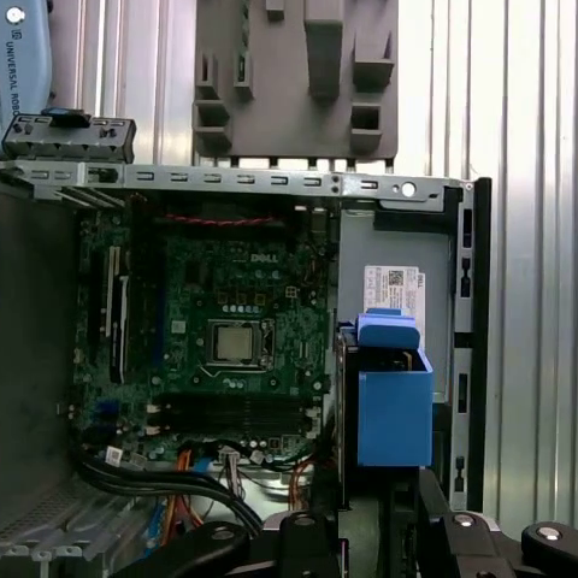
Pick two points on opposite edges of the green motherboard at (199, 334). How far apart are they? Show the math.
Real span ~ 24.3 cm
Edges: (77, 328), (327, 342)
Apparent span = sqrt((327 - 77)**2 + (342 - 328)**2) = 250 px
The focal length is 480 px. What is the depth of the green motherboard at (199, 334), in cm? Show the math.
Depth = focal length * real span / apparent span = 480 * 24.3 / 250 = 46.7 cm
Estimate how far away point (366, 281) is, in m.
0.330
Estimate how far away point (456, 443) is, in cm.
31.9
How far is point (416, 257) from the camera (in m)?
0.331
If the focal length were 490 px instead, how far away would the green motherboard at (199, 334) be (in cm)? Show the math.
Depth = focal length * real span / apparent span = 490 * 24.3 / 250 = 47.6 cm
